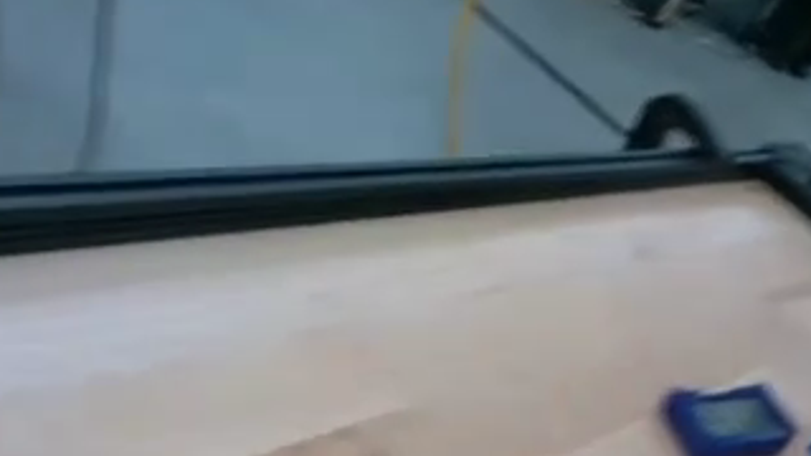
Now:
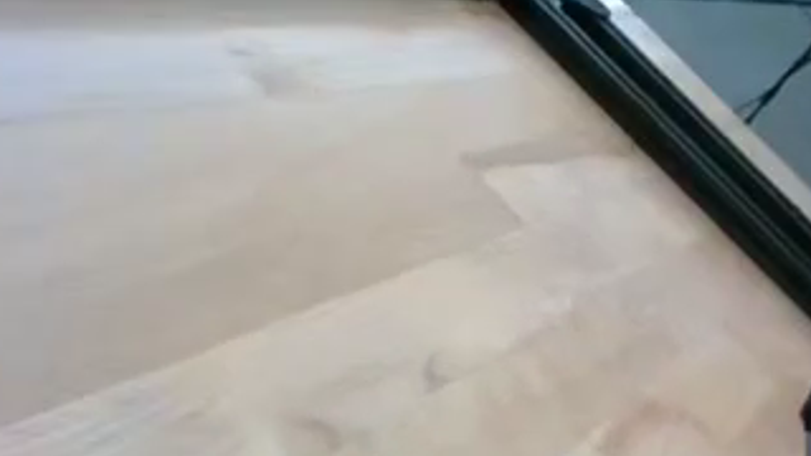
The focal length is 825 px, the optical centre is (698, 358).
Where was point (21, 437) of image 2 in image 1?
out of view
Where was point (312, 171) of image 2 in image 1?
[676, 308]
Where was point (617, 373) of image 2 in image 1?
out of view
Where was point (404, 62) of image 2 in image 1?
[712, 231]
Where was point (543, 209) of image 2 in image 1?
out of view
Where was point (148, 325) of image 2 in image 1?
[613, 403]
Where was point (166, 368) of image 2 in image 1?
[627, 428]
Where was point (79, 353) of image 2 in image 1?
[584, 418]
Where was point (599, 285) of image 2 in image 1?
out of view
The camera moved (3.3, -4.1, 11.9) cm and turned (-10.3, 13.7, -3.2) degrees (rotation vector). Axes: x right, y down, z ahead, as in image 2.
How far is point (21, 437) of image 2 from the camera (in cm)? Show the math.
In image 1: out of view, so can't triangulate
Depth ≈ 19.7 cm
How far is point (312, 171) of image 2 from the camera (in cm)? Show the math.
In image 1: (676, 308)
Lens distortion: small
With the camera's turn undone = (676, 308) rotated by (10.3, -13.7, 3.2) degrees = (477, 144)
Disparity in x = 477 - 312 = 165 px
Pixels from centre = 477 - 698 = -221 px
Depth = (focal length × move right - pixels from centre × move ahead) / disparity = (825 × 3.3 - (-221) × 11.9) / 165 = (2722.5 - (-2629.9)) / 165 = 5352.4 / 165 = 32.4 cm
